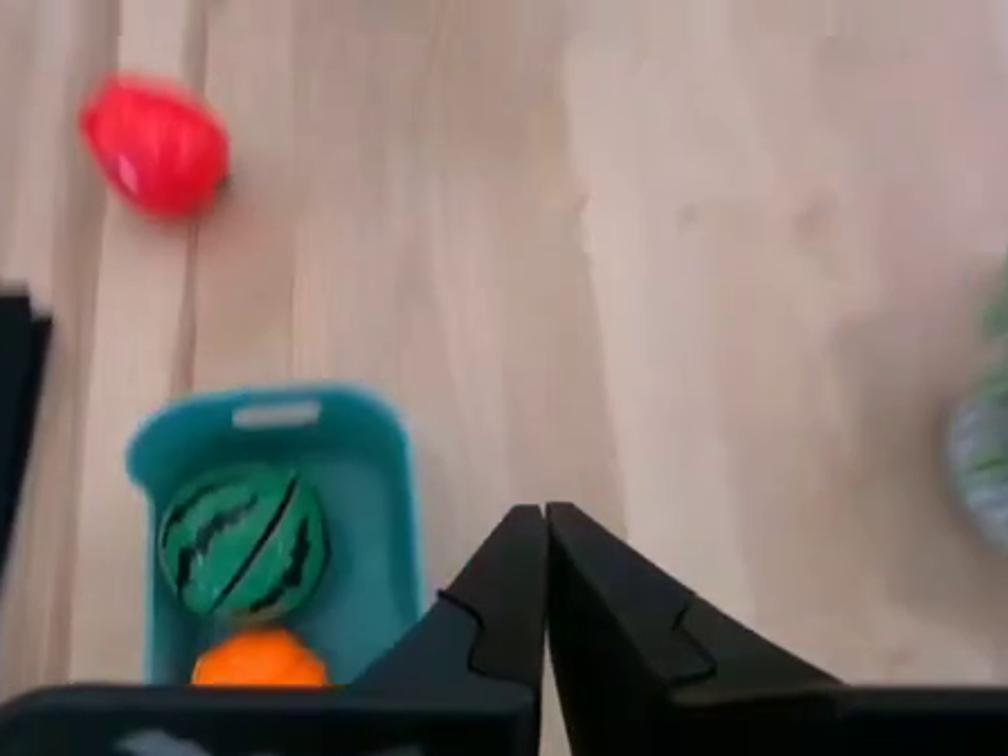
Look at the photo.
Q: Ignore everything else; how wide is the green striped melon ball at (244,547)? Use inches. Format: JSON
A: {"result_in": 2}
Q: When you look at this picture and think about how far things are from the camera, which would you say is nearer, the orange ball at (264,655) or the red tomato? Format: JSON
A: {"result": "orange ball"}
